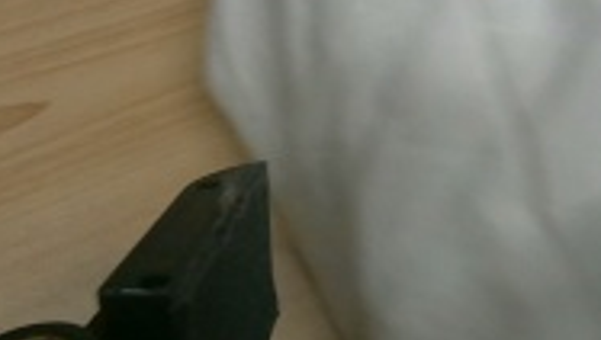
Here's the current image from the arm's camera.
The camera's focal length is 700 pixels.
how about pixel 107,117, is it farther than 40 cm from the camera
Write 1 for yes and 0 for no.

0

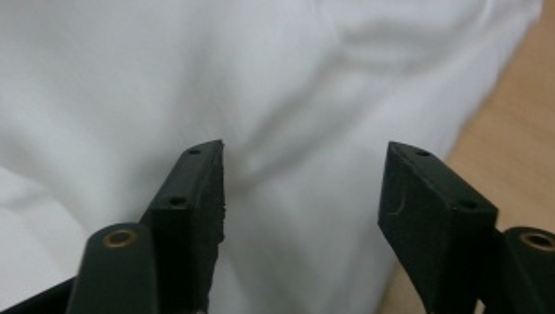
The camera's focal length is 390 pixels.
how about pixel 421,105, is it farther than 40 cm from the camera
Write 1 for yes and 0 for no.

0

